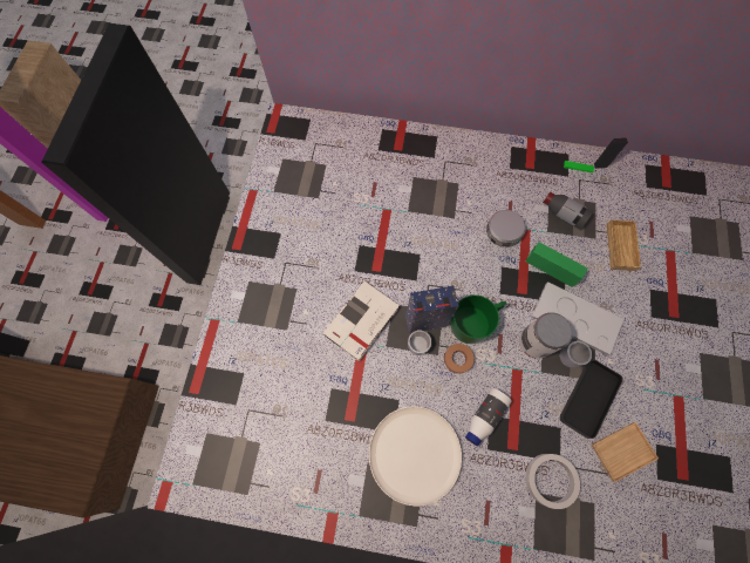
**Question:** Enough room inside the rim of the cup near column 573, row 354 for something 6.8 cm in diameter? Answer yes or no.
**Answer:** No

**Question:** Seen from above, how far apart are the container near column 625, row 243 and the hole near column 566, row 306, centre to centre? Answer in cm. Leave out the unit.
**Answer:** 21.3

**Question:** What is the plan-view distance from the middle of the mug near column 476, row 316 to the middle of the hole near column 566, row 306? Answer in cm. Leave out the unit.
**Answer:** 21.8

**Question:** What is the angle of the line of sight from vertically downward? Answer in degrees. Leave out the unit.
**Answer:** 20

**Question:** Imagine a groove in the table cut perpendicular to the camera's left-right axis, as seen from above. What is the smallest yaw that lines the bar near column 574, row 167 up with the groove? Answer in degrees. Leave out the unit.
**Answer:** 76

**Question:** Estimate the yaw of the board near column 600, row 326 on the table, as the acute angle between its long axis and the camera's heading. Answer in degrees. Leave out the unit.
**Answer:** 60

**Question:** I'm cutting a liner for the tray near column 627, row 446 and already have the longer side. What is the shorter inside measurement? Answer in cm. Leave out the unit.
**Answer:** 7.2

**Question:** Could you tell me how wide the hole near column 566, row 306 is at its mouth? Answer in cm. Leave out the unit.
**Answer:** 4.5

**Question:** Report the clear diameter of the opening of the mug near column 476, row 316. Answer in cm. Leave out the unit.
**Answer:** 8.9

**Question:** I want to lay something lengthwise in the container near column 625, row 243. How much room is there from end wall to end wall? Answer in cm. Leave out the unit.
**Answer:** 11.2

